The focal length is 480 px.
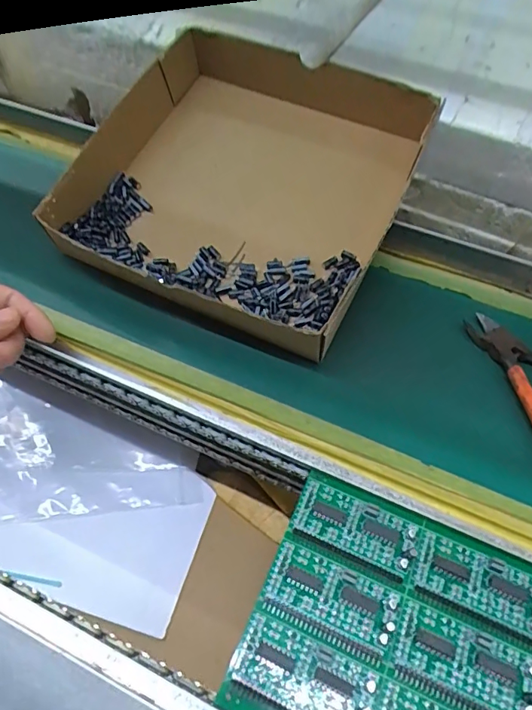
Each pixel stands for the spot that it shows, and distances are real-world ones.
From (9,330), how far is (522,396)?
0.325 m

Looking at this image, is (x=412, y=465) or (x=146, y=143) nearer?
(x=412, y=465)

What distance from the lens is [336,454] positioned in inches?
11.33

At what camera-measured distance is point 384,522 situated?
27.3 centimetres

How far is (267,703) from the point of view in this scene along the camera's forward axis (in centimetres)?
22.6

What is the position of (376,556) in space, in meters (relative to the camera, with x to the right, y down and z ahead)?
(0.060, 0.110, 0.264)

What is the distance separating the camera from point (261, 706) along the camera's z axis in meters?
0.225

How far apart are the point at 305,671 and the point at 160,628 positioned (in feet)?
0.425

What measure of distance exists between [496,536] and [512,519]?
1.3 cm

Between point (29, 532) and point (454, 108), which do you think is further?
point (454, 108)

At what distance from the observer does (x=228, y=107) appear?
44.1 centimetres

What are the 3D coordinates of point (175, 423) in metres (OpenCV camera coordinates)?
(-0.059, 0.045, 0.316)

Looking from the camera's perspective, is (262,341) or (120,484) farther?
(120,484)

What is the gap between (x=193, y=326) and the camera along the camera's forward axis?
33.4 centimetres

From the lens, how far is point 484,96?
42.8 cm

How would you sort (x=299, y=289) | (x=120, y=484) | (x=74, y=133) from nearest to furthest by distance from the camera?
(x=299, y=289) → (x=120, y=484) → (x=74, y=133)

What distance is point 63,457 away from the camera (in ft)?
1.286

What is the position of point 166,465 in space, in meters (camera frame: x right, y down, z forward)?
(-0.081, 0.090, 0.395)

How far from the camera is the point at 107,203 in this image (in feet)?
1.255

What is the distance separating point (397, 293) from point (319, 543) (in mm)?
196

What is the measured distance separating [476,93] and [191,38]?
25.4cm

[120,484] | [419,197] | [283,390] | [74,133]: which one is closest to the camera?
[283,390]

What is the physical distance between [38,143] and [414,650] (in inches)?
19.88
